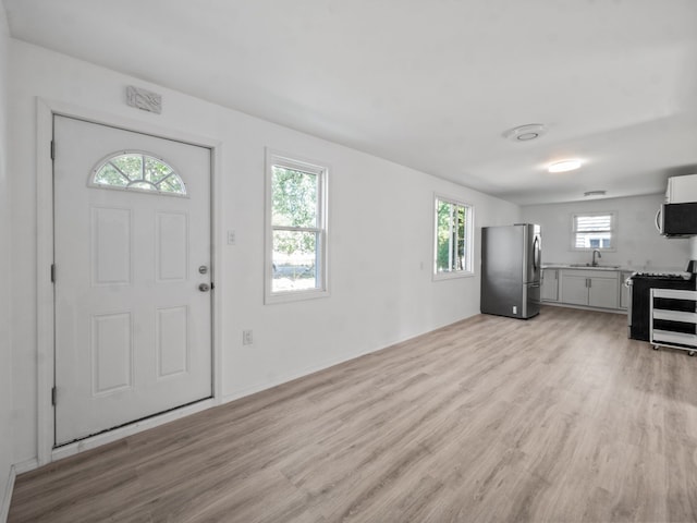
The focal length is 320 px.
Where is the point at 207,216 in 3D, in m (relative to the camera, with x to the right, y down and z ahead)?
(-1.14, -0.37, 2.61)

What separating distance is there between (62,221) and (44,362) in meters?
0.85

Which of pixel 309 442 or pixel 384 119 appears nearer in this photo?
pixel 309 442

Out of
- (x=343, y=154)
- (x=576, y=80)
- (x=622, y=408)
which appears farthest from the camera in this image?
(x=343, y=154)

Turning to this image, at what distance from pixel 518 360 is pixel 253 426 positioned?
3.02 meters

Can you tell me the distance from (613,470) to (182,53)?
3553 mm

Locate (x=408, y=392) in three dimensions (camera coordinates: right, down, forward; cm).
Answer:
(54, 118, 291)

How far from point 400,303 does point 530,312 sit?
306 centimetres

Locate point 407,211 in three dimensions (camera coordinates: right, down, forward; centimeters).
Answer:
(84, -70, 456)

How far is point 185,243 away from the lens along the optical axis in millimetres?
2504

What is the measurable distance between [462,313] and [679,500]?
4.27m

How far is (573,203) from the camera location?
24.6ft

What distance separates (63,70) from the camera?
77.7 inches

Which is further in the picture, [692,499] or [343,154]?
[343,154]

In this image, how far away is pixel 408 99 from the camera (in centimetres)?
253

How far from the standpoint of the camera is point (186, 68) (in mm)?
2115

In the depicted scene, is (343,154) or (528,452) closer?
(528,452)

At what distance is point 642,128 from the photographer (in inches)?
118

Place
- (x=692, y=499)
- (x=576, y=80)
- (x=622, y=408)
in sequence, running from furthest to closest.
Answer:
(x=622, y=408) > (x=576, y=80) > (x=692, y=499)

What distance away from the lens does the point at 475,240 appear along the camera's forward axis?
6.23 m

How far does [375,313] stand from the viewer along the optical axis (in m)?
4.10

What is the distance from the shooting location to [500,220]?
721 centimetres

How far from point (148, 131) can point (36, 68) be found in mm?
608
